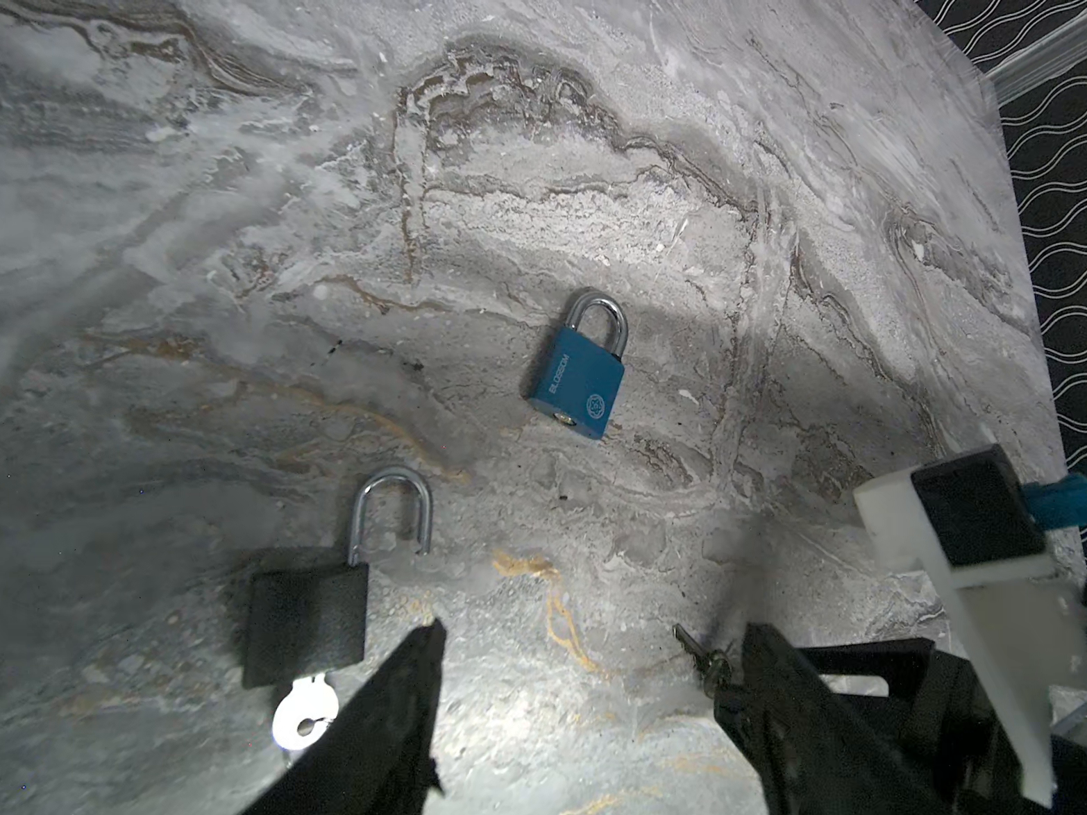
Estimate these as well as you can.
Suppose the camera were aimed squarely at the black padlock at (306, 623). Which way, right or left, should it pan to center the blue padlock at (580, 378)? right
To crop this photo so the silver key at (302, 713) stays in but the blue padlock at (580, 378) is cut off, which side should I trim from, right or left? right
